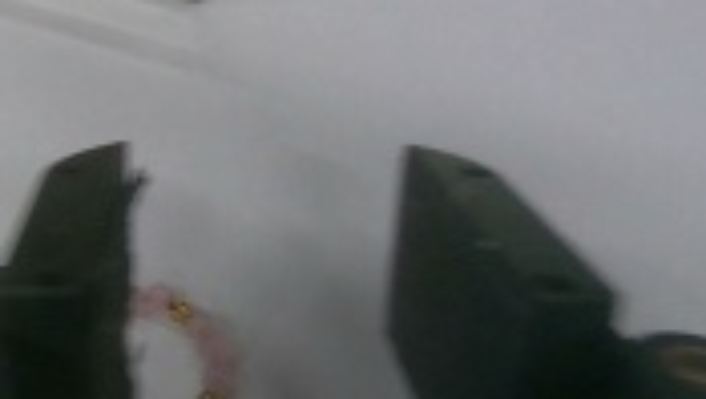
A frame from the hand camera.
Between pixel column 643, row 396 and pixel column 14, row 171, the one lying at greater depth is pixel column 14, row 171.
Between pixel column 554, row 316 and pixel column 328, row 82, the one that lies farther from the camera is pixel column 328, row 82.
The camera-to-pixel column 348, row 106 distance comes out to 15 cm.
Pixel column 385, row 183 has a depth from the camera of 15 cm.
